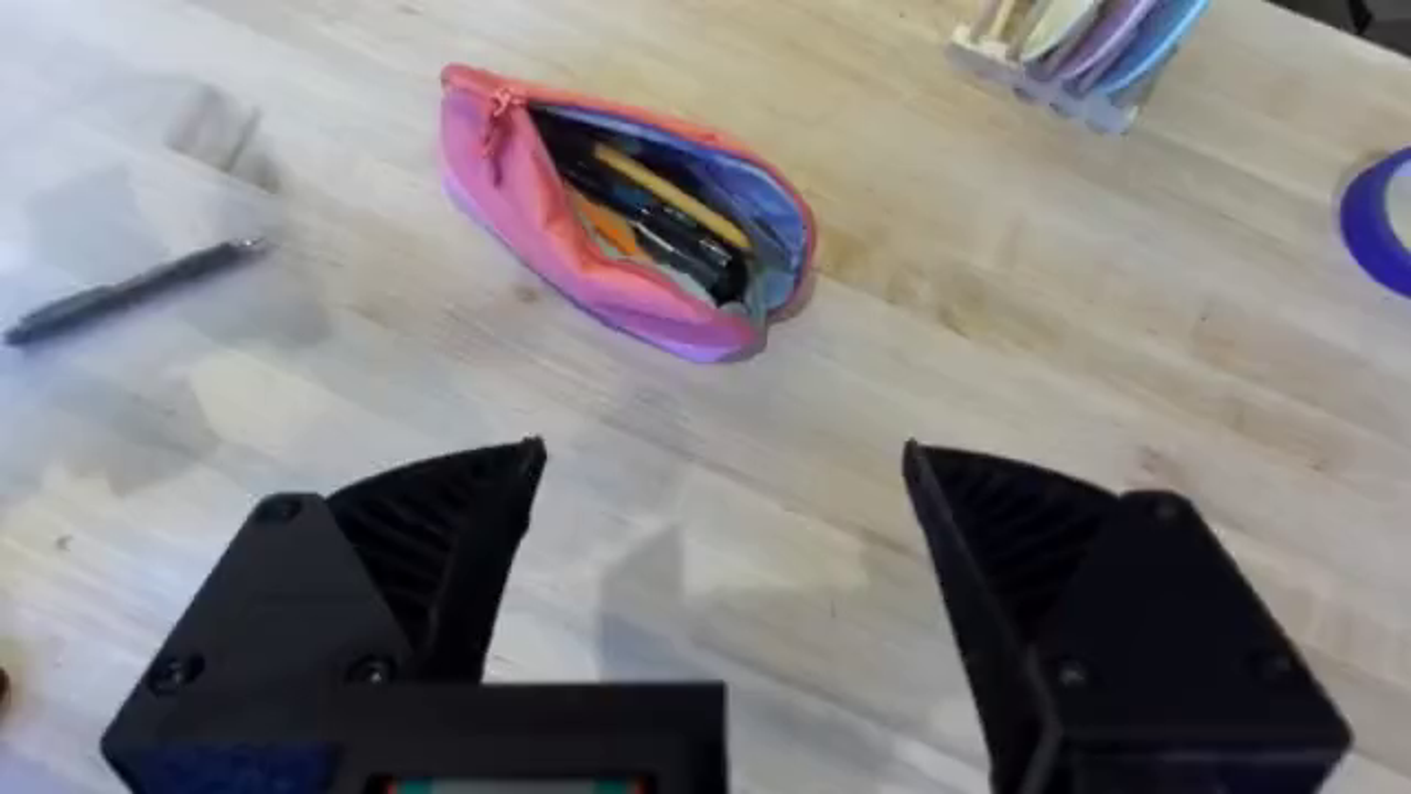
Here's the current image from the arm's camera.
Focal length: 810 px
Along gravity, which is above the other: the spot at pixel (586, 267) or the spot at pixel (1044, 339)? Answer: the spot at pixel (586, 267)
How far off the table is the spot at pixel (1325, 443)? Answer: about 0.0 cm
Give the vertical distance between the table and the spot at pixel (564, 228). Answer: about 7.4 cm
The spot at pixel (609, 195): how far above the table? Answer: about 3.2 cm
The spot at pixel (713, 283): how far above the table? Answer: about 2.4 cm
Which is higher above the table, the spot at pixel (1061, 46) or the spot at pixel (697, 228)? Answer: the spot at pixel (1061, 46)
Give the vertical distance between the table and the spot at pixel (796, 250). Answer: about 6.0 cm
